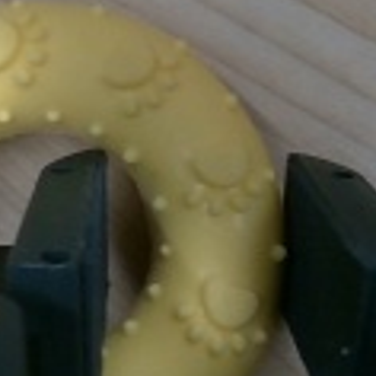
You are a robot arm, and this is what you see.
the spot at pixel (x=288, y=113) range from camera: 117 millimetres
sensor-to-spot at pixel (x=24, y=90) distance: 90 millimetres
real distance the spot at pixel (x=24, y=90) to the spot at pixel (x=90, y=186): 18 millimetres
farther item, the spot at pixel (x=272, y=52) vs the spot at pixel (x=84, y=30): The spot at pixel (x=272, y=52)
the spot at pixel (x=221, y=323) camera distance: 84 millimetres
the spot at pixel (x=90, y=186) range from camera: 82 millimetres
